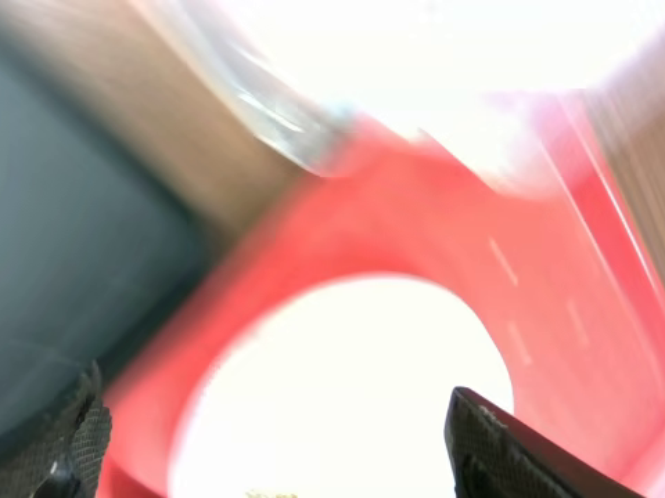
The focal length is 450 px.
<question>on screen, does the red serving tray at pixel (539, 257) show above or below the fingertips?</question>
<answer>above</answer>
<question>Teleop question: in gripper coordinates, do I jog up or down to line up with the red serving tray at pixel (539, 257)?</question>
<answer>down</answer>
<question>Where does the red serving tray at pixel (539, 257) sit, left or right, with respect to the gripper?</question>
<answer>right</answer>
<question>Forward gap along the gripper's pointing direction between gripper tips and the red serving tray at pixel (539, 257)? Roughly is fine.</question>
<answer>0.17 metres</answer>
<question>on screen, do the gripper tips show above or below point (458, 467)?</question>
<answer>above</answer>
